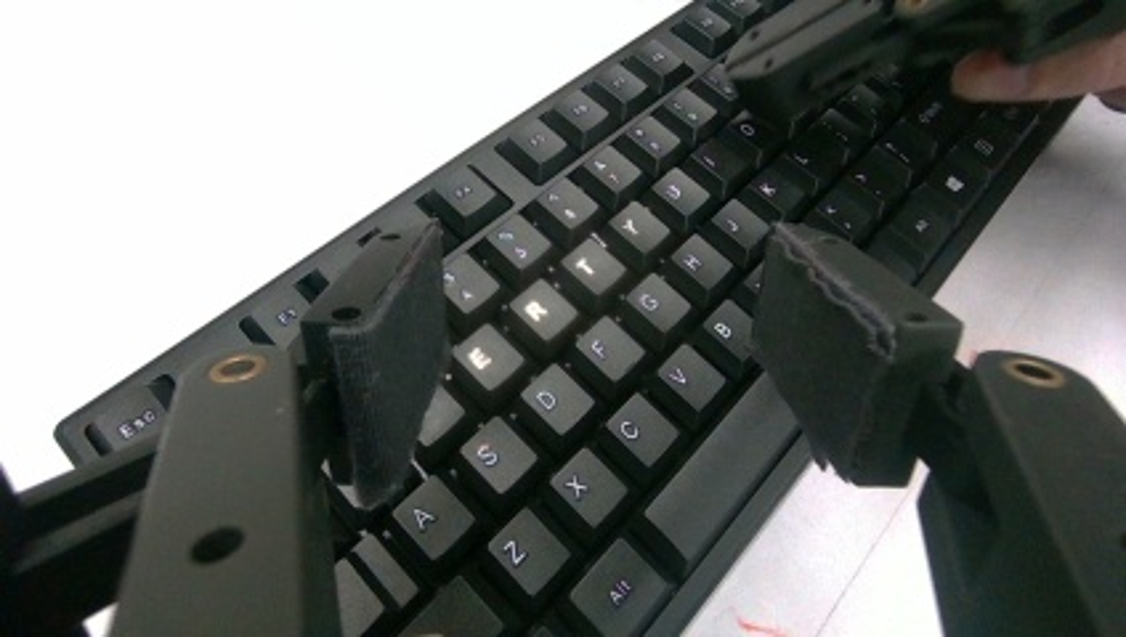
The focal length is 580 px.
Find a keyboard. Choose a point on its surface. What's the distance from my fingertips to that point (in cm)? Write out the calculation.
Where the fingertips would meet: at (588, 293), depth ≈ 10.8 cm
Keyboard: at (580, 510), depth ≈ 12.6 cm
Ahead = object depth − fingertip depth = 12.6 − 10.8 = 1.8 cm
Right of the fingertips ≈ -0.1 cm
Down from the fingertips ≈ 4.7 cm
Total distance = √(ahead² + right² + down²) = √(1.8² + (-0.1)² + 4.7²) = 5.0 cm
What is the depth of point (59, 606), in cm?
6.2
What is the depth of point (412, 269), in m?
0.094
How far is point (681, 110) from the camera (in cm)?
18.2
